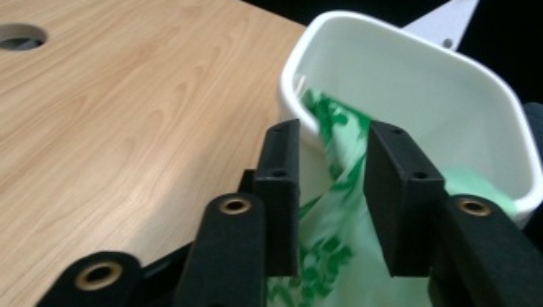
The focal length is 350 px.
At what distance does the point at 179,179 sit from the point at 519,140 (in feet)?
0.79

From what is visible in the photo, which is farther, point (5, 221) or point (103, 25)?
point (103, 25)

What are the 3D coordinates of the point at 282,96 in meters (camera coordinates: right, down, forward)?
(0.004, -0.023, 0.139)

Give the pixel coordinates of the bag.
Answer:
[340, 135]

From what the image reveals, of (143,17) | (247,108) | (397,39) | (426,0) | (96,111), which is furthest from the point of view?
(426,0)

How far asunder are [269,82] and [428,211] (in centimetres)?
35.0

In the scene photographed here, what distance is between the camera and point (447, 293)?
0.232ft

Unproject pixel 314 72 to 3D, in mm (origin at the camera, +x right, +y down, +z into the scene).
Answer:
(27, -51, 219)

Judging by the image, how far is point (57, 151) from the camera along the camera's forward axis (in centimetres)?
29.0

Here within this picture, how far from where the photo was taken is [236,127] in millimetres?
350

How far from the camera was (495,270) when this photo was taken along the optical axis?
5.3cm

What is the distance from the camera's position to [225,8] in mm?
502

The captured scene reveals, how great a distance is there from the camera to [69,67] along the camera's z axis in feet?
1.17

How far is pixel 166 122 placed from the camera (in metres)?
0.34

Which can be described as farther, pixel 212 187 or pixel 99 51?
pixel 99 51

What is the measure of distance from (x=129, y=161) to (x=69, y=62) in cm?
14.2

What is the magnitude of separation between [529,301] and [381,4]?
1272mm

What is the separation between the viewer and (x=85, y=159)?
28.9cm

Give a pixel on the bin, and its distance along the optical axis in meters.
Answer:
[412, 83], 0.230 meters
